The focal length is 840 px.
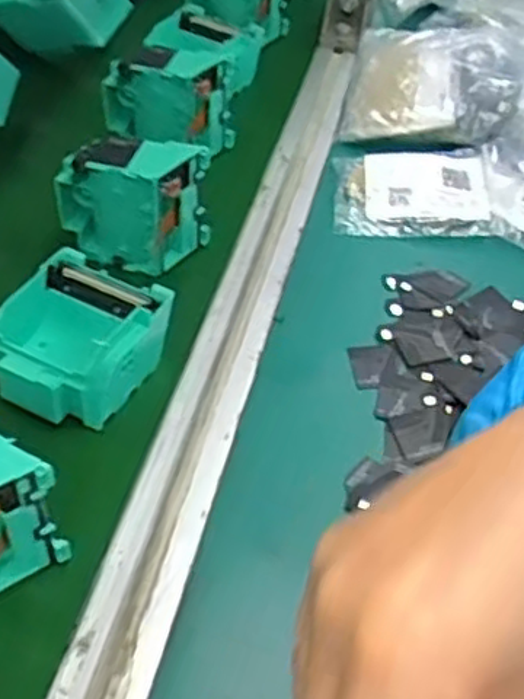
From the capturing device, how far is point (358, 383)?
44.8 centimetres

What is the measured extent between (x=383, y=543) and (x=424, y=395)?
0.806ft

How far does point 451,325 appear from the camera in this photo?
0.477 m

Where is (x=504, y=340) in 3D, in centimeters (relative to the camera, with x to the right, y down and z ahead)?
(13.5, -0.5, 46.3)

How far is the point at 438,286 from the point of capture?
50.2 cm

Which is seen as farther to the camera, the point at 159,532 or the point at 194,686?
the point at 159,532

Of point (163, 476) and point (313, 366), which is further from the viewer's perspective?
point (313, 366)

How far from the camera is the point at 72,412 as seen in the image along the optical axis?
42.4cm

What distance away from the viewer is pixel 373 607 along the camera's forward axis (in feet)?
0.605

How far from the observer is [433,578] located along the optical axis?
18.5cm

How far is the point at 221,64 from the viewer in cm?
54.6

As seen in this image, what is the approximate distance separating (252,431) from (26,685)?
15.2 centimetres

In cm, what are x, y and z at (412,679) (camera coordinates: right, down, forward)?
(3.1, 6.8, 17.8)

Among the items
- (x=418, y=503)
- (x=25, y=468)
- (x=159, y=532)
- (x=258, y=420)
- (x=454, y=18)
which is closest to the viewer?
(x=418, y=503)

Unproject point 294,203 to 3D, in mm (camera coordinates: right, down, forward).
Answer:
(22, -96, 546)

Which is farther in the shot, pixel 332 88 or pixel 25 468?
pixel 332 88

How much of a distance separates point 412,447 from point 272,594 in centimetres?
10.5

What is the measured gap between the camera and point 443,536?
194 mm

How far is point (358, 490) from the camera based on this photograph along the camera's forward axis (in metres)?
0.403

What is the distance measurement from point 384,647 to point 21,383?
11.08 inches

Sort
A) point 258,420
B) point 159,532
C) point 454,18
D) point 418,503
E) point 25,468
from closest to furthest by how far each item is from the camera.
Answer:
point 418,503, point 25,468, point 159,532, point 258,420, point 454,18

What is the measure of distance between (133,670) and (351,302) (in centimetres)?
23.4

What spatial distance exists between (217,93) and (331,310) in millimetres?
182
